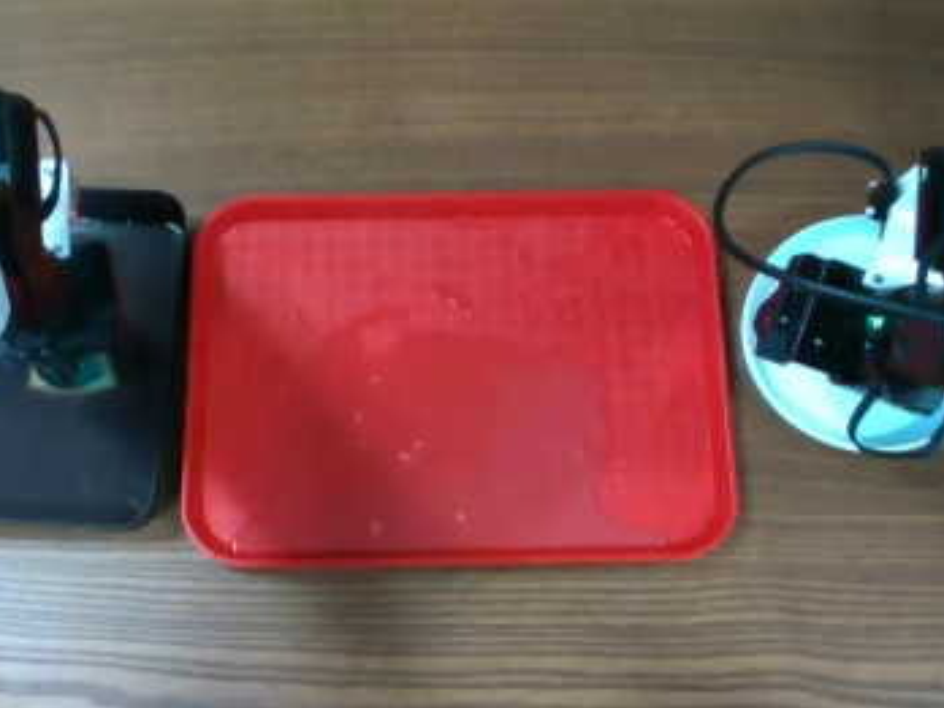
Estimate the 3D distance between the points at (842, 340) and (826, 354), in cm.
1.3
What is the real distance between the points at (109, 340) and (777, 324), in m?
0.42
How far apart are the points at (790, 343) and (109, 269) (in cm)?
43.1
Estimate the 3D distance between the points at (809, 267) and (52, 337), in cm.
47.2
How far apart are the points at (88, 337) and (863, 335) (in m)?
0.48
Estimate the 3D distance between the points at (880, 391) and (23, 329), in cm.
51.9
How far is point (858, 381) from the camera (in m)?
0.74
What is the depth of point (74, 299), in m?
0.78
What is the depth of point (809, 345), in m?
0.73
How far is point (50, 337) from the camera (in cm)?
78.3
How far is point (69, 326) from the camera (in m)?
0.79
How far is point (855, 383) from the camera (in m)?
0.74
